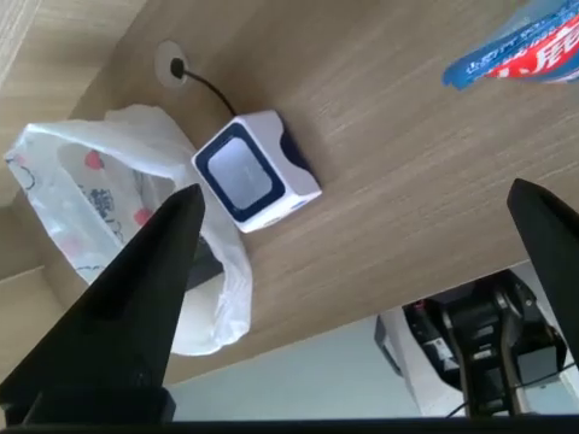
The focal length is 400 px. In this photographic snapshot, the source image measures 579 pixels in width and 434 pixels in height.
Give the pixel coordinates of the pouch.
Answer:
(554, 44)

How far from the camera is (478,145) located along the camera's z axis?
34.1cm

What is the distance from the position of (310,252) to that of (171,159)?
0.678ft

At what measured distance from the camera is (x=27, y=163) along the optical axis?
49.6 cm

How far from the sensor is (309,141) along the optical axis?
1.426 feet

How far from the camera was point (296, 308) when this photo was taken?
50.5cm

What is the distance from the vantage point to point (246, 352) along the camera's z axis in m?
0.58

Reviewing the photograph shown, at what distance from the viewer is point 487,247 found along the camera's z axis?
0.36 m

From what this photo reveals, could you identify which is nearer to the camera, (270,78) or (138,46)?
(270,78)

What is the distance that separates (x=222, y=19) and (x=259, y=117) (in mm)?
135

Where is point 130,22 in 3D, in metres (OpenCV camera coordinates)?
(-0.203, -0.252, 0.520)

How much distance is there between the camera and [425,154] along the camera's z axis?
369 mm

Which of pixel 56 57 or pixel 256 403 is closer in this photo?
pixel 56 57

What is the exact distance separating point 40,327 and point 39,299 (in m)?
0.06

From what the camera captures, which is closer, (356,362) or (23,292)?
(23,292)

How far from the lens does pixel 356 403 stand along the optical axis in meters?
1.45

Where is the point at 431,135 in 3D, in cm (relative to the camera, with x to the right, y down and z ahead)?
(13.5, -7.8, 36.1)

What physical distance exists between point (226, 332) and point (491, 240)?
1.114 ft
